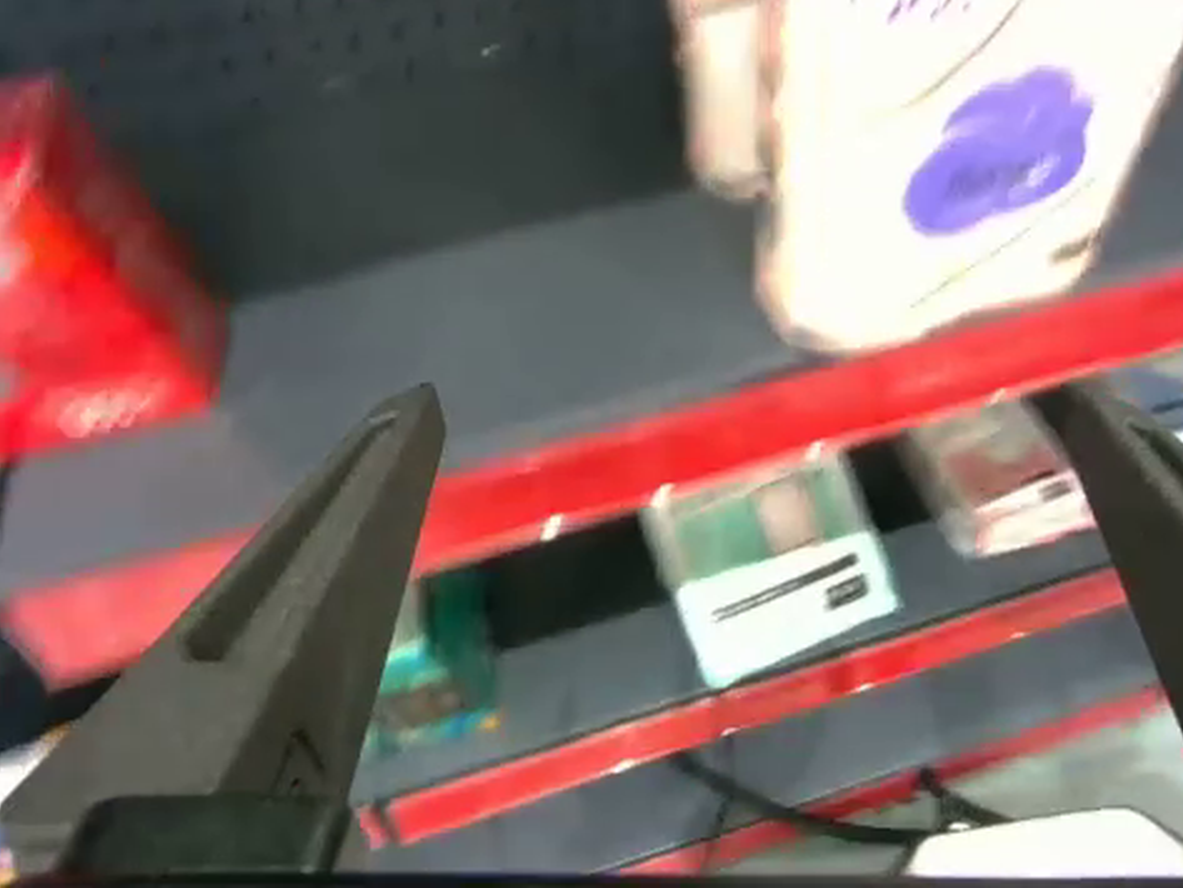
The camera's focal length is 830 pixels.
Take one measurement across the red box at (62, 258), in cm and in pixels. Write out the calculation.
True size ≈ 14.2 cm
Endpoints: (62, 91), (62, 441)
Size in pixels = 441 - 91 = 350 px
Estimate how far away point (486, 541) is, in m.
0.359
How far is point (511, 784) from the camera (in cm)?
64.4
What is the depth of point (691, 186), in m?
0.433
